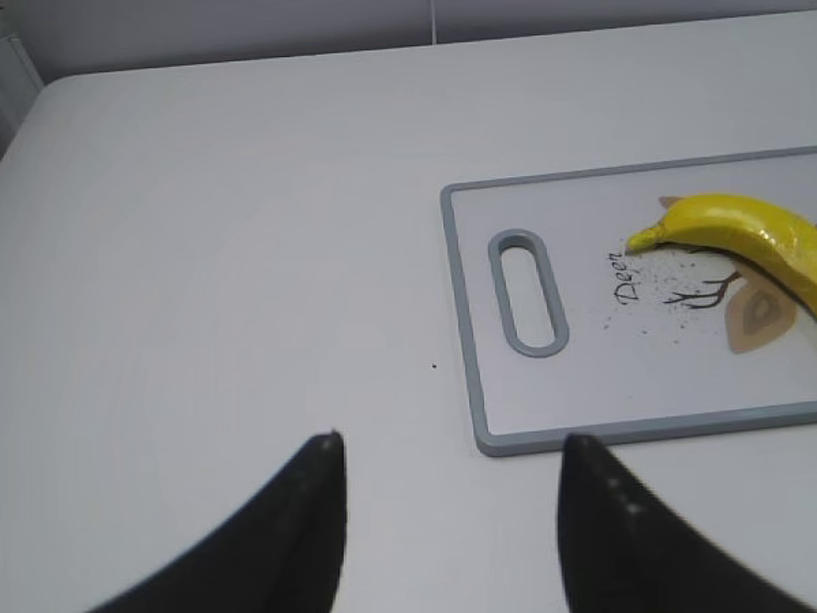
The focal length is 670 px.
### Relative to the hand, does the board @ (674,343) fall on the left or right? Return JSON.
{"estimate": "right"}

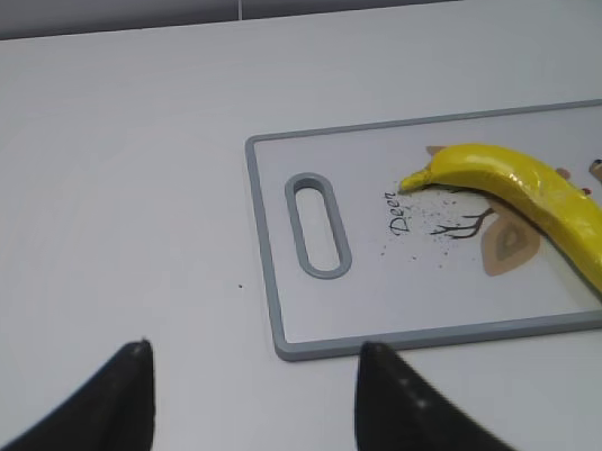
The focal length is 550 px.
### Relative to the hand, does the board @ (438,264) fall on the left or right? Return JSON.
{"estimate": "right"}

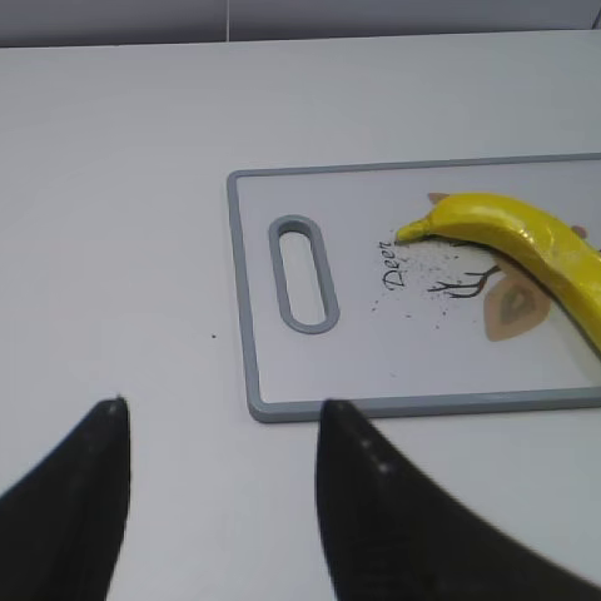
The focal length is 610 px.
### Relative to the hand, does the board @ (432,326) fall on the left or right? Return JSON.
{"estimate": "right"}

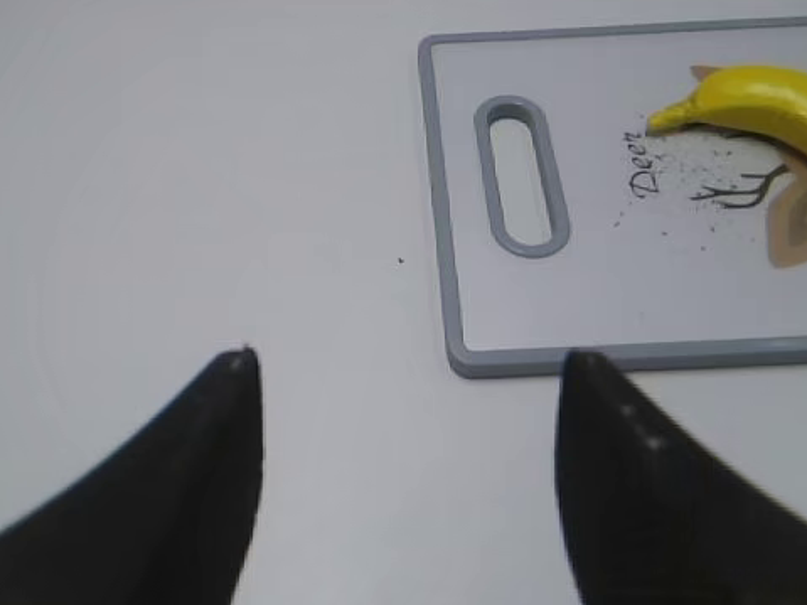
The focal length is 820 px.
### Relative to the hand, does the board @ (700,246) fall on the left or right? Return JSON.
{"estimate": "right"}

